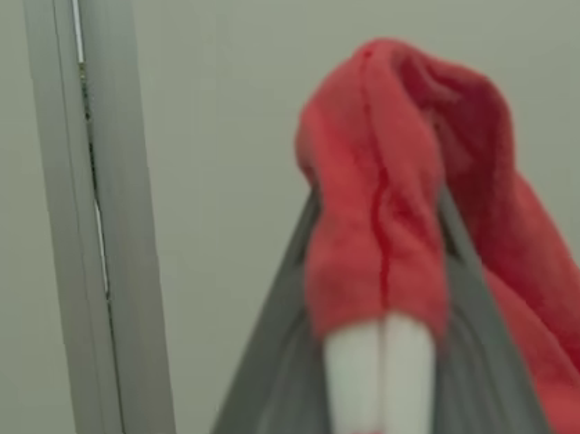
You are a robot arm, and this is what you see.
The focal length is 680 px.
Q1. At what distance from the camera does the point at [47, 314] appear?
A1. 49.4 cm from the camera.

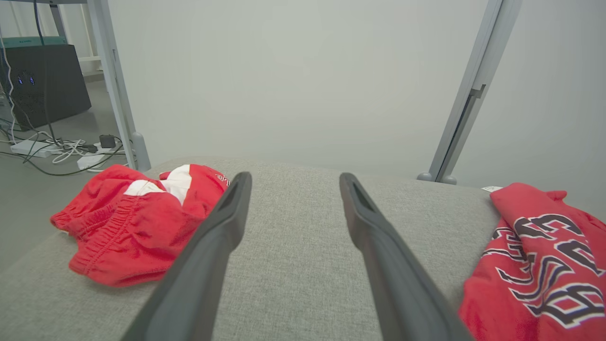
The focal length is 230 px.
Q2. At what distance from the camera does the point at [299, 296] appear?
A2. 19.5 cm from the camera.

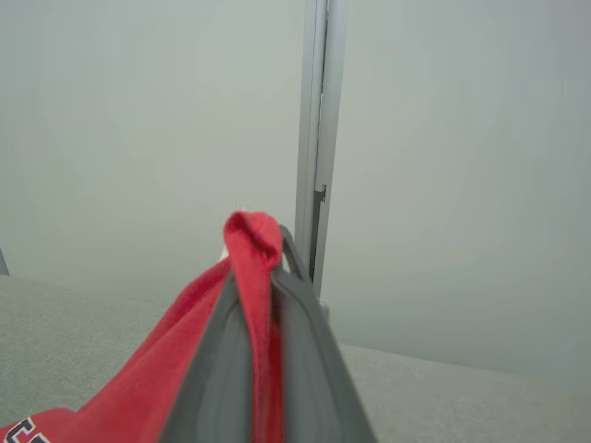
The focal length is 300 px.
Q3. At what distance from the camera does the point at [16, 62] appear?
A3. 63.4 cm from the camera.

